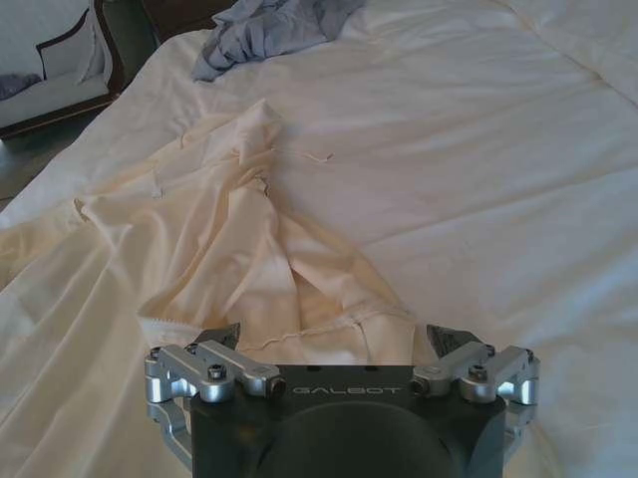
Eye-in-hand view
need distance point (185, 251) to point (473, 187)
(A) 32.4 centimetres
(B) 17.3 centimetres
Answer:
(A) 32.4 centimetres
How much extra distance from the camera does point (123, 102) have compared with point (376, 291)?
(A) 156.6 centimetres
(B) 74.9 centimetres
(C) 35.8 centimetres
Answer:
(B) 74.9 centimetres
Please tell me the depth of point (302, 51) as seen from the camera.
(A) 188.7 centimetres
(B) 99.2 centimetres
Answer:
(B) 99.2 centimetres
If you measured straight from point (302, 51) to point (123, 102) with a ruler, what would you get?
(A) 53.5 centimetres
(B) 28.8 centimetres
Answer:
(A) 53.5 centimetres
